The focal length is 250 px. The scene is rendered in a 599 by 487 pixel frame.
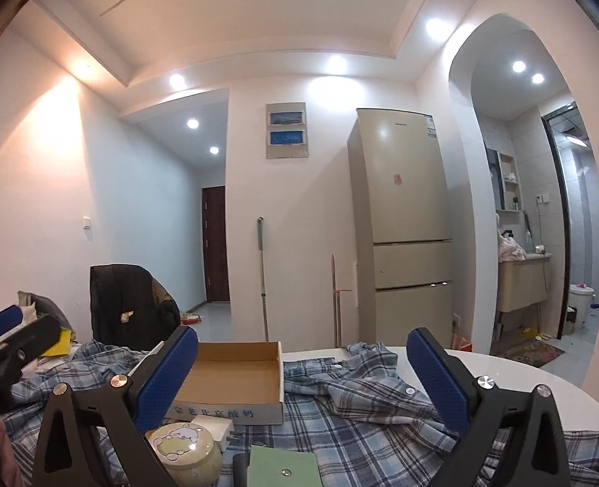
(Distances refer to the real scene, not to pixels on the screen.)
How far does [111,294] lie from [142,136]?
83.21 inches

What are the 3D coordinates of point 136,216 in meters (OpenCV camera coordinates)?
(-1.830, -0.332, 2.351)

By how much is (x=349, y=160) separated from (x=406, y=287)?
1.024m

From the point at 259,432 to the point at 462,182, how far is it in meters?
1.842

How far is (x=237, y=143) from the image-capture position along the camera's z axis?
1.821 metres

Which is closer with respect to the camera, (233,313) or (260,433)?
(260,433)

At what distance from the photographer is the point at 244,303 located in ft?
5.781

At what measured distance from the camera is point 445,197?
129.5 centimetres

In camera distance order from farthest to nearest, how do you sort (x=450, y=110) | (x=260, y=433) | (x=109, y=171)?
(x=109, y=171) → (x=450, y=110) → (x=260, y=433)

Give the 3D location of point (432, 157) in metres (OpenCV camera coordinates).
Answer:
(0.809, -0.533, 1.299)

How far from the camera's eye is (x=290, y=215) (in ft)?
5.900

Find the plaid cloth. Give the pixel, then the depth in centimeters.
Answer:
(362, 431), 22.8 centimeters

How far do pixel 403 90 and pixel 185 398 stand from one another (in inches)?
100.15

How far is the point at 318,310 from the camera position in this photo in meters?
1.754

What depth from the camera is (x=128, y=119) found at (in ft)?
6.333

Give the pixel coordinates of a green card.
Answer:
[285, 477]

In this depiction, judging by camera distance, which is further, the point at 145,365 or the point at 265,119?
the point at 265,119

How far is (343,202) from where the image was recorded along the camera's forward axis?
1.799m

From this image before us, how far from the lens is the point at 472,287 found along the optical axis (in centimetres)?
138.8
